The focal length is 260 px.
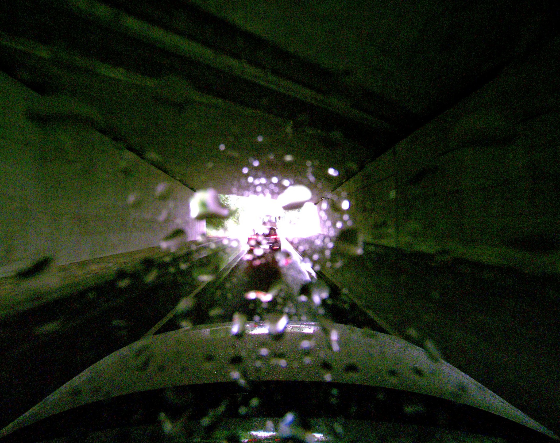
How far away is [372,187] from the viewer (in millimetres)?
16698

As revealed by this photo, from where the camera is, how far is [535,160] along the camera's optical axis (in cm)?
674

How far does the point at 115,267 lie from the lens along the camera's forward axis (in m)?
8.68

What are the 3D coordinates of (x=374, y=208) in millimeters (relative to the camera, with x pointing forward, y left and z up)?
(16560, -5758, 800)

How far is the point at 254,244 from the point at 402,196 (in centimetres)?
757

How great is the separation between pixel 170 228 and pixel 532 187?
62.4 feet

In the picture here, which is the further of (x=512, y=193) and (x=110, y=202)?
(x=110, y=202)

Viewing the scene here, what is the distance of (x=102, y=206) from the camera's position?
36.5 ft

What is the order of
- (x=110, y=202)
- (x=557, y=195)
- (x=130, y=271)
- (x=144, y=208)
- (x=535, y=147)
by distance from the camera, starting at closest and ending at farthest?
(x=557, y=195), (x=535, y=147), (x=130, y=271), (x=110, y=202), (x=144, y=208)

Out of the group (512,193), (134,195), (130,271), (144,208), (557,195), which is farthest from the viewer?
(144,208)

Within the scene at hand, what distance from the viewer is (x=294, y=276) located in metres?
7.69

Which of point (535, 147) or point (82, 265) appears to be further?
point (82, 265)

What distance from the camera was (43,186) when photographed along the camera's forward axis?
8.07 meters

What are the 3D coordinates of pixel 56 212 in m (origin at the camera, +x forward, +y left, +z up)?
(8.60, 7.90, 0.33)

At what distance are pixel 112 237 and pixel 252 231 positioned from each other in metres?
6.65

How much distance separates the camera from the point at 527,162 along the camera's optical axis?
273 inches

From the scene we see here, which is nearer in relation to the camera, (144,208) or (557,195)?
(557,195)

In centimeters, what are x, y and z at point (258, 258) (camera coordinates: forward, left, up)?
(1212, 108, -171)

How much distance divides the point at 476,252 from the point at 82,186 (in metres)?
14.4

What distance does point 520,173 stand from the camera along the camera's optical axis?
7133 millimetres

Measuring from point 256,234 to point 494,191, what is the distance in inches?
342

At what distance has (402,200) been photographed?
13165 mm

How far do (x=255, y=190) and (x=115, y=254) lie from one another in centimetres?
1723
